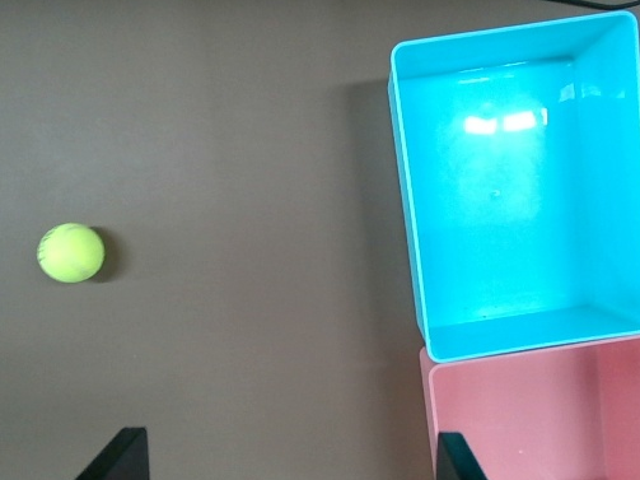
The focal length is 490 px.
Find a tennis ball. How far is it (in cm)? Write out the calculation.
Location: (69, 248)
Endpoints: (37, 252), (103, 252)
Size in pixels = 103 − 37 = 66 px
Physical size ≈ 7.1 cm
Depth = focal length × physical size / size in pixels = 490 × 7.1 / 66 = 52.7 cm
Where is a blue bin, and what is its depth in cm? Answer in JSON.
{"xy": [519, 126], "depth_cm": 58.3}
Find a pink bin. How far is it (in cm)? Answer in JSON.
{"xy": [559, 423], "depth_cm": 61.7}
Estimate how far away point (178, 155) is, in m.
0.580
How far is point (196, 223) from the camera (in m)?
0.588
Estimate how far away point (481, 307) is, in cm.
60.4
